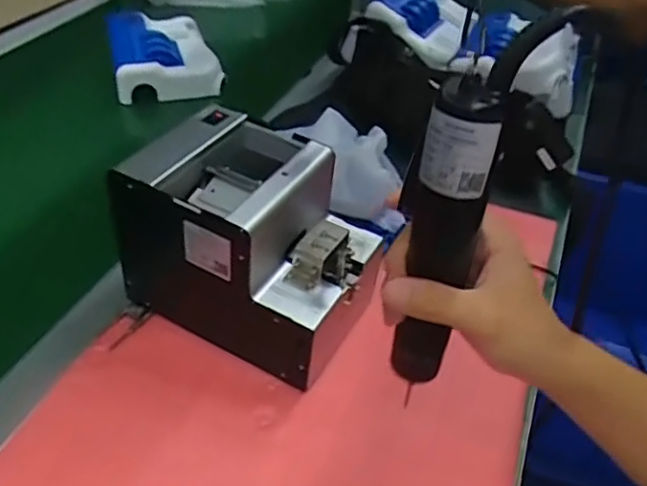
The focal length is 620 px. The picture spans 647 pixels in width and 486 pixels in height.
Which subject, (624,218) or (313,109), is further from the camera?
(624,218)

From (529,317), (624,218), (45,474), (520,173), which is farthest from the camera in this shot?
(624,218)

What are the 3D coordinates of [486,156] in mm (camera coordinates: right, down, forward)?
(77, -41, 291)

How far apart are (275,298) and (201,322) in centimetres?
8.4

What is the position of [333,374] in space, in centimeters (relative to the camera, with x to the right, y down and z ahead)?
(0.8, 10.4, 48.9)

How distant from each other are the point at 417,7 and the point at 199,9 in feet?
1.24

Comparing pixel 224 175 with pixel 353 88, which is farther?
pixel 353 88

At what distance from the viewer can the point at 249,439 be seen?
17.78 inches

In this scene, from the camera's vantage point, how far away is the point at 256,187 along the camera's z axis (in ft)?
1.54

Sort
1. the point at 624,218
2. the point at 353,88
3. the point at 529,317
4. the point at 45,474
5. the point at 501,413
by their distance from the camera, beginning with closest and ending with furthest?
the point at 529,317
the point at 45,474
the point at 501,413
the point at 353,88
the point at 624,218

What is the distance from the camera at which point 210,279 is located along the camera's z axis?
1.502ft

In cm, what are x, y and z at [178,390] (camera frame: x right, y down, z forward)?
(-10.9, 11.1, 46.3)

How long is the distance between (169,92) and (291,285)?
0.43 metres

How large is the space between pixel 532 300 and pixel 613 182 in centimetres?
81.9

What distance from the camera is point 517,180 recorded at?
0.76m

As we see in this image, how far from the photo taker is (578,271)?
1.07 meters

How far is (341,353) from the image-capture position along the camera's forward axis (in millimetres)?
490

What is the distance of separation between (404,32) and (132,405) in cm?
57.2

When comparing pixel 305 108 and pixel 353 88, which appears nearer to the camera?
pixel 305 108

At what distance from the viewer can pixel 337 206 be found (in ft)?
1.98

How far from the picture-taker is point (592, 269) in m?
1.09

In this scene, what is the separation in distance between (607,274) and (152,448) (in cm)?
90.5

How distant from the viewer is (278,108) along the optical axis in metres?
1.00
